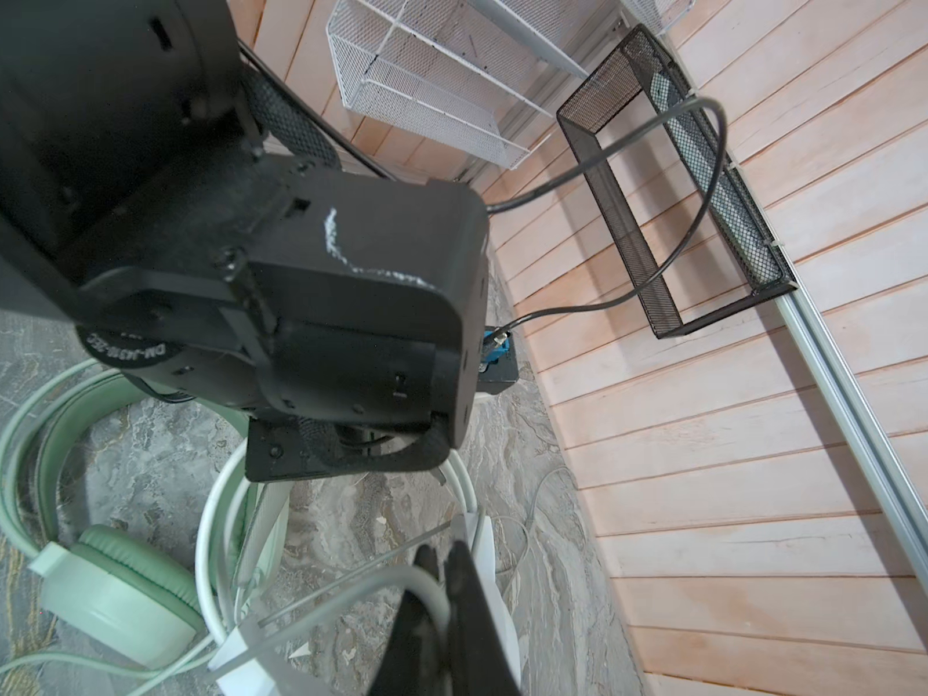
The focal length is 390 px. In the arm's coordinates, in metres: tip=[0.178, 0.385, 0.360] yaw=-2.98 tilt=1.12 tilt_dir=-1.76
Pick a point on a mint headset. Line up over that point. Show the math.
Mint headset: at (116, 588)
Where the gripper would land: (200, 584)
Offset right in the picture ≈ -0.058 m
Offset up in the picture ≈ -0.003 m
Picture right, in the arm's axes = (cos(yaw), sin(yaw)) = (cos(-2.98), sin(-2.98)) = (-0.987, -0.161)
Picture up, in the arm's axes = (-sin(yaw), cos(yaw)) = (0.161, -0.987)
Move = offset right × picture right + offset up × picture up = -0.058 × (-0.987, -0.161) + (-0.003) × (0.161, -0.987) = (0.057, 0.012) m
Target = tip + move = (0.178, 0.385) + (0.057, 0.012) = (0.235, 0.397) m
Length of the move = √(0.057² + 0.012²) = 0.058 m
Lined up to begin with (within 0.02 m)? 0.058 ≥ 0.02, so no
